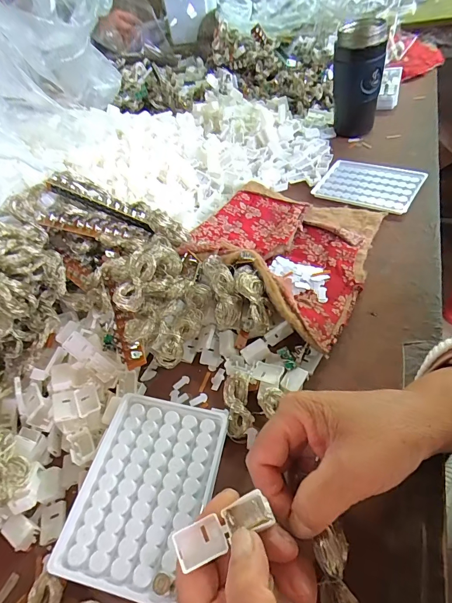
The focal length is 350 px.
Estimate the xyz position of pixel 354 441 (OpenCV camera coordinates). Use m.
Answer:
(0.069, 0.076, 0.189)

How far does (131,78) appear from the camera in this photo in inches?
29.66

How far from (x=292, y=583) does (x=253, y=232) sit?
356 mm

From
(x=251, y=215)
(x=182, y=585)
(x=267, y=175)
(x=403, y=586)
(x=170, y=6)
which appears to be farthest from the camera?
(x=170, y=6)

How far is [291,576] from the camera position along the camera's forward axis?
0.183 meters

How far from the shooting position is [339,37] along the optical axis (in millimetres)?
510

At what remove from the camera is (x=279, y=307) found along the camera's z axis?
0.324 metres

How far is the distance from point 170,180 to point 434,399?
45.1cm

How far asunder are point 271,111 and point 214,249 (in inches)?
15.31

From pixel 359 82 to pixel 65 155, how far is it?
1.461 feet

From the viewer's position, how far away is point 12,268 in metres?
0.300

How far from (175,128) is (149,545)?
0.592 m

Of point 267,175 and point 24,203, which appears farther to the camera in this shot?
point 267,175

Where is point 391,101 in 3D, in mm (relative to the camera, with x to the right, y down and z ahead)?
(300, -361, 632)

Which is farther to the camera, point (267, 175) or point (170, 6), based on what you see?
point (170, 6)

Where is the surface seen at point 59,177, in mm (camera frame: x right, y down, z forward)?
(-185, -137, 388)

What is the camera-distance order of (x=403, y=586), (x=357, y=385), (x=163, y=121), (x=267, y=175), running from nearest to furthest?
(x=403, y=586)
(x=357, y=385)
(x=267, y=175)
(x=163, y=121)

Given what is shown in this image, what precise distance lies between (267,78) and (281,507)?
0.806 metres

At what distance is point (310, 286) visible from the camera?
381 mm

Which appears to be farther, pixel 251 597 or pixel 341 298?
pixel 341 298

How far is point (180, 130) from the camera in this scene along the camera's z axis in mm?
602

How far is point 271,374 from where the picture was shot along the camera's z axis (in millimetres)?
317

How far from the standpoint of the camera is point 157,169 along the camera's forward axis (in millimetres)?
529
